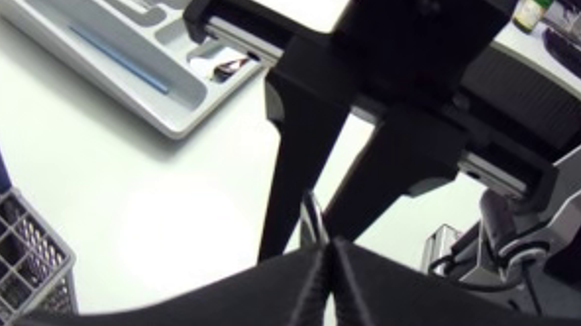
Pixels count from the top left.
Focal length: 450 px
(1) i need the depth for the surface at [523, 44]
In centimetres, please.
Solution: Depth: 119 centimetres.
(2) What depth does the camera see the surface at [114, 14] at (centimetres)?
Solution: It's 49 centimetres away.
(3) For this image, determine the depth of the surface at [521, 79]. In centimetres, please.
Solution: I'd estimate 196 centimetres.
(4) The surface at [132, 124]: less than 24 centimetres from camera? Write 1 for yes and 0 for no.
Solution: 0
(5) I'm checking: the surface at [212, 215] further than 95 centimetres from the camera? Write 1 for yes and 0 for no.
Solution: 0
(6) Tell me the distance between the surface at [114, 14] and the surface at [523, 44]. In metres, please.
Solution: Estimated: 1.17 metres.
